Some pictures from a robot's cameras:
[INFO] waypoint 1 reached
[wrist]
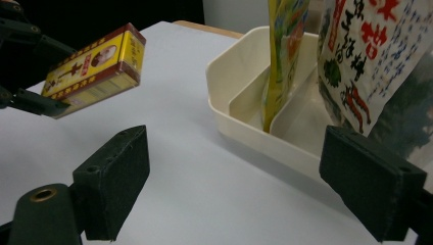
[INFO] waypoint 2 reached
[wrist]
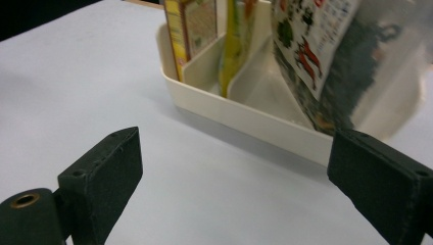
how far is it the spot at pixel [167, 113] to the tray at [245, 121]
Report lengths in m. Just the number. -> 0.102
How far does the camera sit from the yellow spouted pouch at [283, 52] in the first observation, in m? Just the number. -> 0.192
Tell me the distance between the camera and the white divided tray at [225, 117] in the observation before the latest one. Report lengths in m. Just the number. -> 0.250
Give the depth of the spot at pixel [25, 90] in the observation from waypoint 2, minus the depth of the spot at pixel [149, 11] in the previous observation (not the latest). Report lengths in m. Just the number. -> -1.246
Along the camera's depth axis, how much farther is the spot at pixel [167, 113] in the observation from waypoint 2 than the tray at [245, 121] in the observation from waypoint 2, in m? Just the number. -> 0.051
